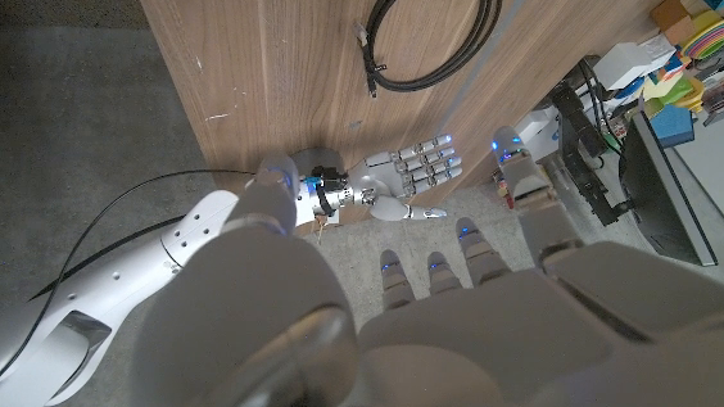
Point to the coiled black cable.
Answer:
[428, 30]

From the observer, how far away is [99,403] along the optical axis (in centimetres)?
67.8

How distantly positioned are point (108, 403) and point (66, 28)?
4.076 feet

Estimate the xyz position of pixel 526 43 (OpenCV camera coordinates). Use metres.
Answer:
(0.288, -0.256, 0.498)

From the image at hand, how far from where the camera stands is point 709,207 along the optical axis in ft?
5.297

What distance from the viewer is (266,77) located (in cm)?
40.3

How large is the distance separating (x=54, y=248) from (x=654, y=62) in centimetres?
158.5

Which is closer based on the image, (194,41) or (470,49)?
(194,41)

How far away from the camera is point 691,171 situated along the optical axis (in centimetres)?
171.5

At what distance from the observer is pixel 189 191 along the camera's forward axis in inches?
38.07

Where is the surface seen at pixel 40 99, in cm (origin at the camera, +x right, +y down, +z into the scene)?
(-105.4, -31.1, 98.5)

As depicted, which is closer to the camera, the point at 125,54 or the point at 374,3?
the point at 374,3

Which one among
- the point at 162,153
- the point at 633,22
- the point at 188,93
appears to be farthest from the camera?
the point at 162,153

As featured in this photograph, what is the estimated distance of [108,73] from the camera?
109.5 centimetres

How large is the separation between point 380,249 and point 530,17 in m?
0.719

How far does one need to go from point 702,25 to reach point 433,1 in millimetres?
709

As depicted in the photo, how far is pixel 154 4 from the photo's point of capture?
295mm

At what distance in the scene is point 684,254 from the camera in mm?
693
